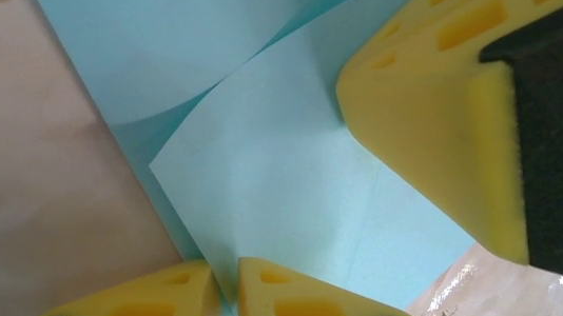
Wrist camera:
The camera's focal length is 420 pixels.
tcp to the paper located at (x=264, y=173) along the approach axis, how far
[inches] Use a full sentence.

Counting only the direction the gripper points, the paper located at (x=264, y=173) is ahead of the jaw tips by 0.4 in.

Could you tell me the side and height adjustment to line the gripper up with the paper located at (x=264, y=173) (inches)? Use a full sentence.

For the TCP to aim directly at the paper located at (x=264, y=173), the required in-plane correction is 0.3 in right and 0.8 in up.

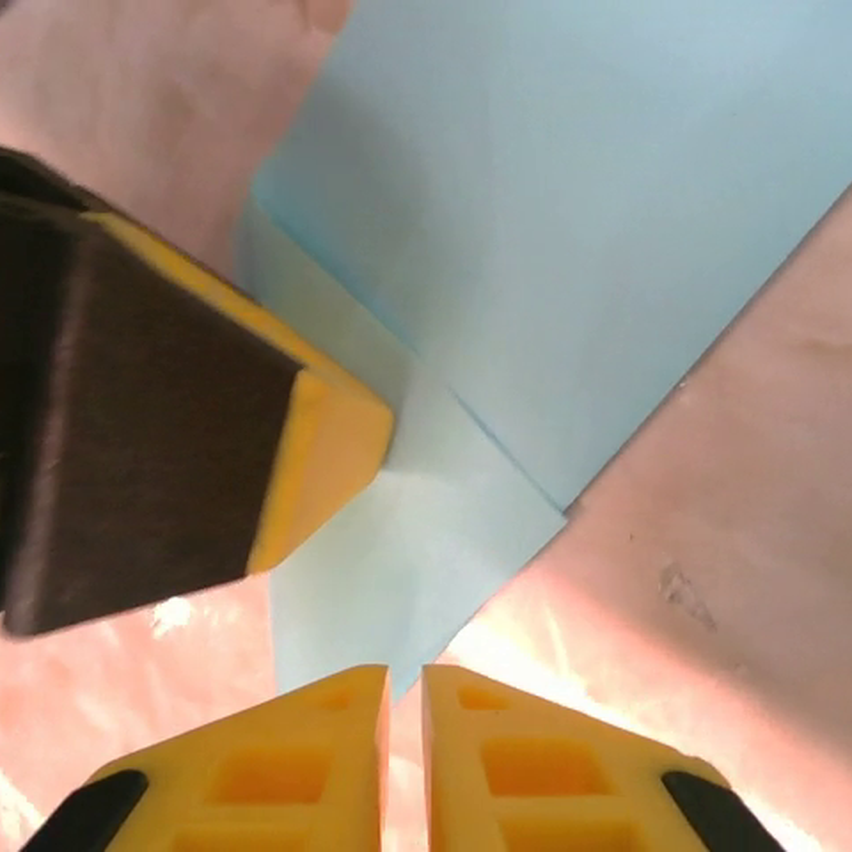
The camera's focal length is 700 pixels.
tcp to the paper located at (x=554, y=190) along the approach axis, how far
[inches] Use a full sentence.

Counting only the direction the gripper points, the paper located at (x=554, y=190) is ahead of the jaw tips by 2.3 in.

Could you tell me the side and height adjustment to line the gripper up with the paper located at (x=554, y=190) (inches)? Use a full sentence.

For the TCP to aim directly at the paper located at (x=554, y=190), the required in-plane correction is 1.0 in right and 2.3 in up.

